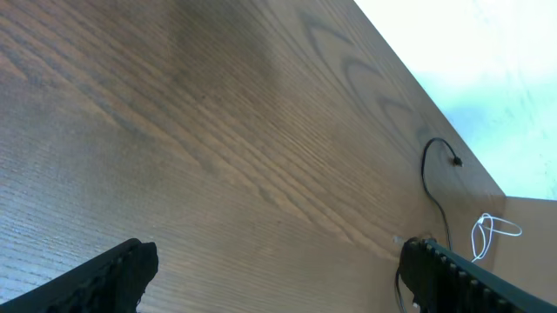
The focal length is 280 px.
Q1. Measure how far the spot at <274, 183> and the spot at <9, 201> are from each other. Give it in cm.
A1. 25.2

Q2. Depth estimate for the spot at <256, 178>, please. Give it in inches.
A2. 13.8

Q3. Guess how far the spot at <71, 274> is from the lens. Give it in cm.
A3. 6.9

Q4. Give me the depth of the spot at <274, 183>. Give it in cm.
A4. 36.6

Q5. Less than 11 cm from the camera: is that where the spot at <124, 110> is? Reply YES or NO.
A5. NO

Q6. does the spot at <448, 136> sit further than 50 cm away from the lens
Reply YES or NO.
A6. YES

